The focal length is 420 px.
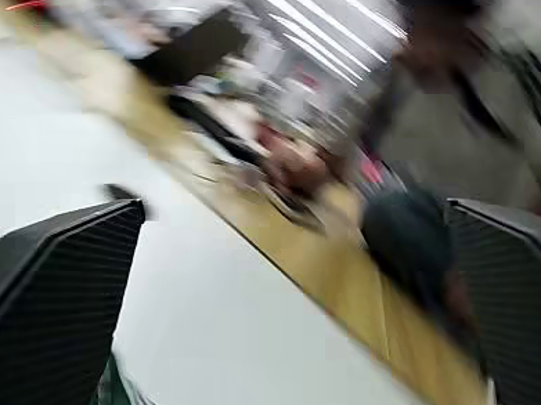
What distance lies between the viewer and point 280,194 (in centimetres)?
75.4

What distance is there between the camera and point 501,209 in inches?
3.26

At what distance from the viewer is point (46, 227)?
0.255 ft

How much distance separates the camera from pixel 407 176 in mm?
970

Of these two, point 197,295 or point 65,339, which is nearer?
point 65,339

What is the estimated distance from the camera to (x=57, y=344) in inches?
2.93

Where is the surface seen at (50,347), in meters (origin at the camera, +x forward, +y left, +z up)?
(0.073, 0.036, -0.024)

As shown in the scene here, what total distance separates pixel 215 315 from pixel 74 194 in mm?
142

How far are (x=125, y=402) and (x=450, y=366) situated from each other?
1.958 ft

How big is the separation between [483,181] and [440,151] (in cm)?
11.5

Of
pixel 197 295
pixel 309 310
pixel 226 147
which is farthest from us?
pixel 226 147

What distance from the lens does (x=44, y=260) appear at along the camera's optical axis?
0.070 m

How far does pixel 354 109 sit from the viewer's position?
3.293 feet

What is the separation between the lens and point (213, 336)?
30.0 centimetres

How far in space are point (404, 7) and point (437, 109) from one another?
9.35 inches

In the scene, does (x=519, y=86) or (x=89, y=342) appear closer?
(x=89, y=342)

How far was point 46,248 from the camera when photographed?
0.072 m

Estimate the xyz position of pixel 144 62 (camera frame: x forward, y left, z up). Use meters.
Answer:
(0.890, 0.262, 0.293)

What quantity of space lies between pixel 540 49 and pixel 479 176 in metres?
0.278

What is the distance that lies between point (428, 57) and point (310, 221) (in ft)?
1.362

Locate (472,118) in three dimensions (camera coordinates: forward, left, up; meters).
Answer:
(0.856, -0.428, 0.179)

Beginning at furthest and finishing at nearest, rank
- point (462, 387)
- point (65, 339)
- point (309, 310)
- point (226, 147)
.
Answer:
point (226, 147) → point (462, 387) → point (309, 310) → point (65, 339)
